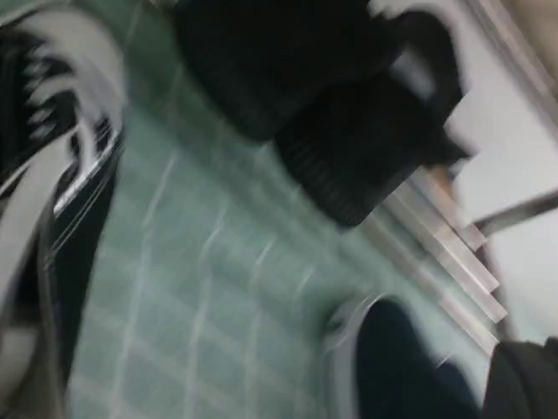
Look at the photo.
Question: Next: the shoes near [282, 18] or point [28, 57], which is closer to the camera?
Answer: Point [28, 57]

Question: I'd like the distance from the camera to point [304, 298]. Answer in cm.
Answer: 59.3 cm

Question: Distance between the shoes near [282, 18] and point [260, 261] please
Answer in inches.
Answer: 8.1 in

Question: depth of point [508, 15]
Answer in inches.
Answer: 22.3 in

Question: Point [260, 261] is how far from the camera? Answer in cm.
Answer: 56.3 cm

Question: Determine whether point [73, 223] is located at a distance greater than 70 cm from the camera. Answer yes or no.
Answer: No

